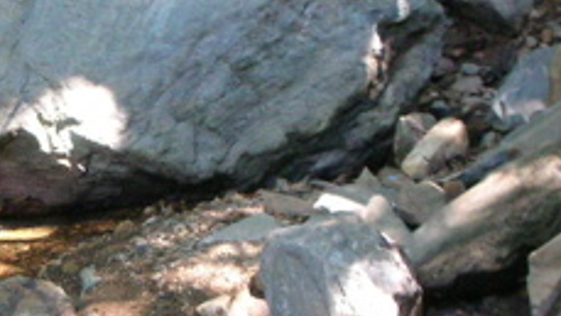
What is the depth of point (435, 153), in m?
3.940
